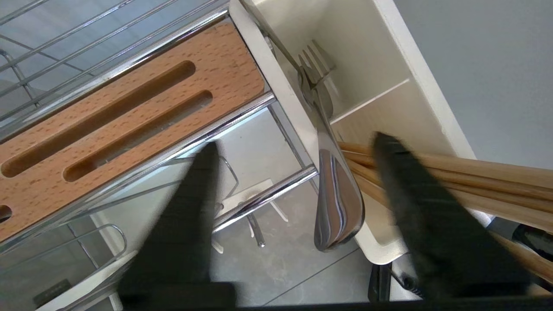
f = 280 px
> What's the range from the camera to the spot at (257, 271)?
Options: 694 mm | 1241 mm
694 mm
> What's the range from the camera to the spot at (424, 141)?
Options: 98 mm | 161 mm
161 mm
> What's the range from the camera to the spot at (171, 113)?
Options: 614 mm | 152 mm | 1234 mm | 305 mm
152 mm
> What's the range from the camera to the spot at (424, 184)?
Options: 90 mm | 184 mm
90 mm
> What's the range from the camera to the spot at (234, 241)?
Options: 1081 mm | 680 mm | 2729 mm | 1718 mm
680 mm
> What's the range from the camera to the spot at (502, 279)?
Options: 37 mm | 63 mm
63 mm
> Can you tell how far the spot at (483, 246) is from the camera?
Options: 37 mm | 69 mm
69 mm
